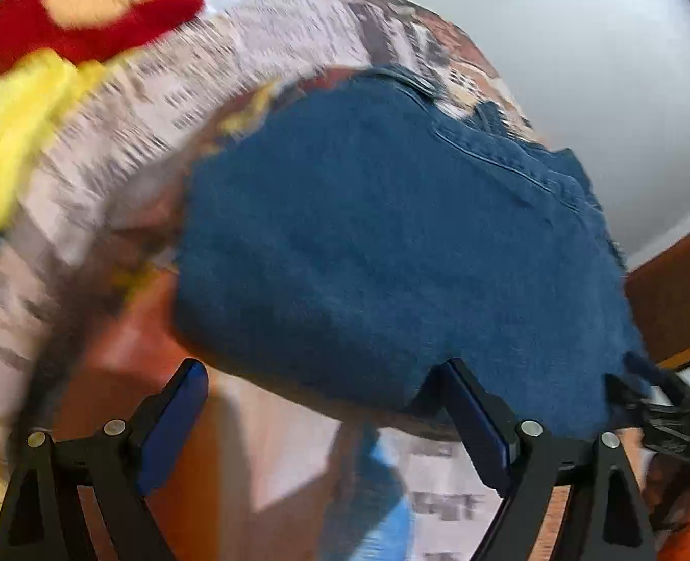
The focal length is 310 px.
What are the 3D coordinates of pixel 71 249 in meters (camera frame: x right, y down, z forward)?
(-0.114, -0.013, 0.094)

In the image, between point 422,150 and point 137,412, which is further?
point 422,150

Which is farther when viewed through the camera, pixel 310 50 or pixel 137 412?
pixel 310 50

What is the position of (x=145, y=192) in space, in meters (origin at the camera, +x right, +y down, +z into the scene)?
(-0.096, -0.043, 0.126)

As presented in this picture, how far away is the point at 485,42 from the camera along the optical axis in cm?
90.9

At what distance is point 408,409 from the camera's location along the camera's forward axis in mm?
118

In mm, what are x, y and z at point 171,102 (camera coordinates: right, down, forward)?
(-110, -115, 156)

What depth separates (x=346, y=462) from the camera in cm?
13.1

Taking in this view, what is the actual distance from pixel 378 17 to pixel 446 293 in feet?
1.466

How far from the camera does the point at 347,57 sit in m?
0.295

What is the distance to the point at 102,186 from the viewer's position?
0.352 feet

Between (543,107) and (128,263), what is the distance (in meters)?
1.494

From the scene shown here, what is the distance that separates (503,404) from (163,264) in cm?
14.4

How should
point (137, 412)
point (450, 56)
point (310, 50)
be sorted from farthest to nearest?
point (450, 56)
point (310, 50)
point (137, 412)

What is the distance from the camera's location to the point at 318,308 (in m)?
0.113

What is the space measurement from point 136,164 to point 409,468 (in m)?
0.209

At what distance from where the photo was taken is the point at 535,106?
1.014 meters

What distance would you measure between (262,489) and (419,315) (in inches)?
4.02

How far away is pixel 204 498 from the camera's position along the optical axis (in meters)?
0.096

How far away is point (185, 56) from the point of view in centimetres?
17.1

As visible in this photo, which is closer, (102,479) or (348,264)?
(102,479)

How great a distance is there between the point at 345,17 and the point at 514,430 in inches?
18.46

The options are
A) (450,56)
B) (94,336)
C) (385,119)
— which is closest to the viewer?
(94,336)
